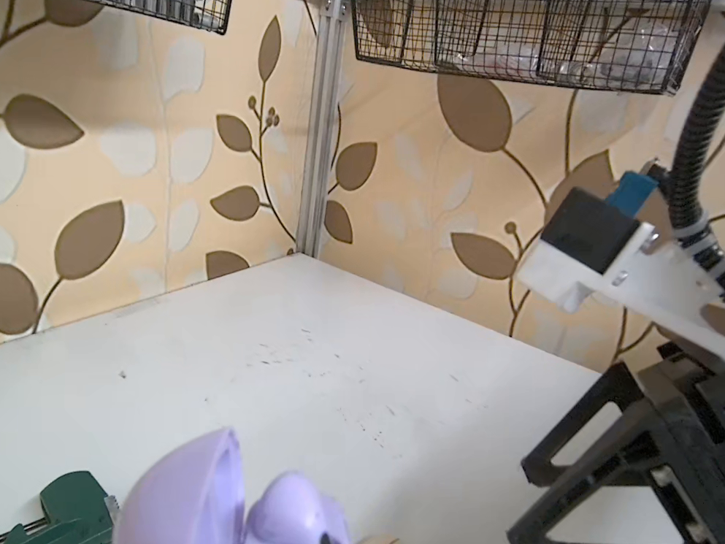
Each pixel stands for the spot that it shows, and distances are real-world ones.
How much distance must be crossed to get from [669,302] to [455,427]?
0.999ft

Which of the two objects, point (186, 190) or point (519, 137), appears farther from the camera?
point (519, 137)

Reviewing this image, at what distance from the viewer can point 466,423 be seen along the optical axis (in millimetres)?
505

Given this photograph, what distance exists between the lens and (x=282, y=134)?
829 mm

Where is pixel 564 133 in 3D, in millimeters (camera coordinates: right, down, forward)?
(257, -164, 708)

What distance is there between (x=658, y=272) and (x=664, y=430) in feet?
0.20

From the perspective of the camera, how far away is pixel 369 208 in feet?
2.91

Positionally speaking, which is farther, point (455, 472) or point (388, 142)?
point (388, 142)

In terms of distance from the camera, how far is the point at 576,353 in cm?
74.0

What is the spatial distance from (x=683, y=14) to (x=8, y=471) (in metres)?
0.75

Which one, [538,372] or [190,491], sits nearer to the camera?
[190,491]

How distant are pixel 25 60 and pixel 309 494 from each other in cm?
56.2

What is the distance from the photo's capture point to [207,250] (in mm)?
747

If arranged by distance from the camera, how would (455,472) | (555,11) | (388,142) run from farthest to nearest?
(388,142) > (555,11) > (455,472)

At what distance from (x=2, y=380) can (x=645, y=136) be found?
2.511 ft

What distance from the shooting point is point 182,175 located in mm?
674

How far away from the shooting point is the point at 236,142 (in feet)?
2.44

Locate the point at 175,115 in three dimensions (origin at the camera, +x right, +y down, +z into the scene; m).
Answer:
(-0.248, -0.190, 0.640)

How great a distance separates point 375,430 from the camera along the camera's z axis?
467 millimetres

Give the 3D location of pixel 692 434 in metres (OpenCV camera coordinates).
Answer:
(0.122, 0.058, 0.197)

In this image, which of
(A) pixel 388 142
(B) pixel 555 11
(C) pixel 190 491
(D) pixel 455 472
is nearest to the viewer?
(C) pixel 190 491

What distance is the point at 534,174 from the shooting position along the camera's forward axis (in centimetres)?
73.7

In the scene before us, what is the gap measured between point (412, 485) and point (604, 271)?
9.93 inches
